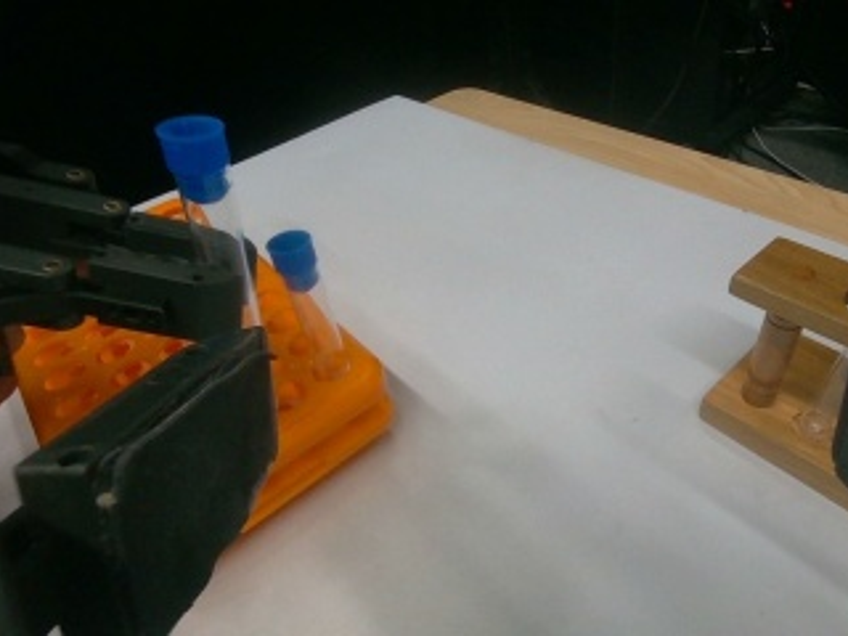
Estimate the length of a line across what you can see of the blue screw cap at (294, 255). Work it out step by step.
Real span ≈ 2.3 cm
Edge pixels: (284, 232), (309, 290)
Apparent span = √((309 - 284)² + (290 - 232)²) = 63 px
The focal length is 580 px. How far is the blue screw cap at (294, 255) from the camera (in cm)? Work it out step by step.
Depth = focal length × real span / apparent span = 580 × 2.3 / 63 = 21.2 cm
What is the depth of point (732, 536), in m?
0.227
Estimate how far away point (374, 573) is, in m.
0.230
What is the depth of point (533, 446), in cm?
26.8
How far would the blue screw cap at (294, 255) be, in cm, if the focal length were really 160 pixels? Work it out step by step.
Depth = focal length × real span / apparent span = 160 × 2.3 / 63 = 5.8 cm
